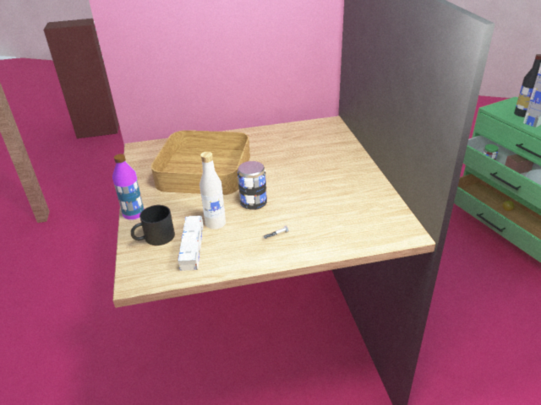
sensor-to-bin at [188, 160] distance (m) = 1.71
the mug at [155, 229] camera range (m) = 1.31
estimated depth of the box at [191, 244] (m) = 1.28
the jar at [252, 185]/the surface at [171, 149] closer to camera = jar at [252, 185]
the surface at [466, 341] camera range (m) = 2.07
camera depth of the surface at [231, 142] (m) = 1.74
